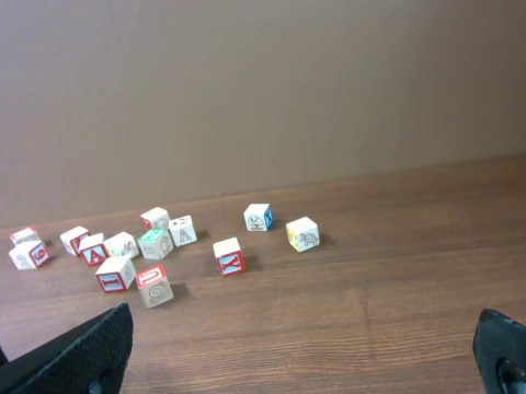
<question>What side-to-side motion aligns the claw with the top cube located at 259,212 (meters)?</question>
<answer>0.065 m to the left</answer>
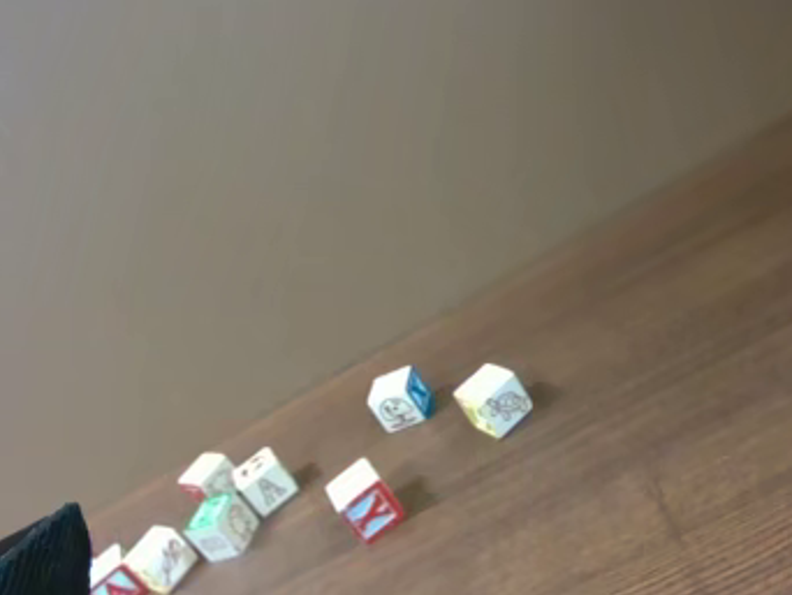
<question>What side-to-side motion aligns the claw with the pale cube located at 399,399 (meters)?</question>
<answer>0.038 m to the left</answer>
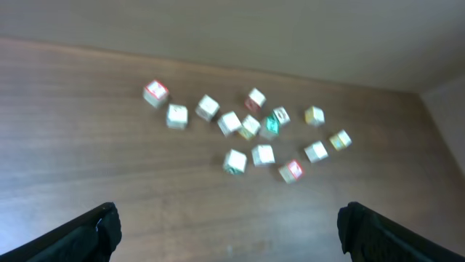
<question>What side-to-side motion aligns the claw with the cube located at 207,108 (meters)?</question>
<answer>0.050 m to the left</answer>
